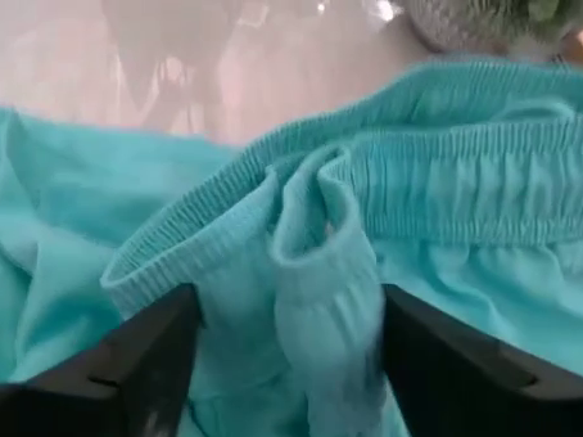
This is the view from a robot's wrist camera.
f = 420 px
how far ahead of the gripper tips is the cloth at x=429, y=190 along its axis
2.5 cm
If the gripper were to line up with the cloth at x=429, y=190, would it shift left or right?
right
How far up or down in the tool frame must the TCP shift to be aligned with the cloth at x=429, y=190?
up: 2.4 cm
